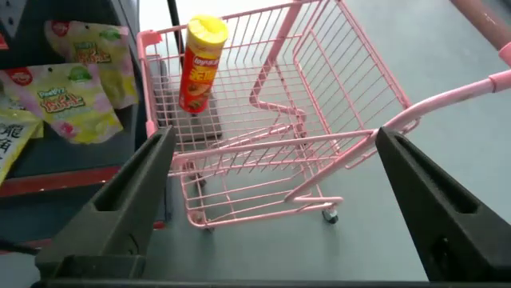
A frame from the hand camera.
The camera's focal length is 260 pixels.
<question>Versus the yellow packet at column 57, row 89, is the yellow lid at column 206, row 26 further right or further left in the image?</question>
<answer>right</answer>
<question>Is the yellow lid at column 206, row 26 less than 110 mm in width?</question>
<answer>yes</answer>
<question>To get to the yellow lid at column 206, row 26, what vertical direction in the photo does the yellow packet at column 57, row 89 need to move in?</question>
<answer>up</answer>
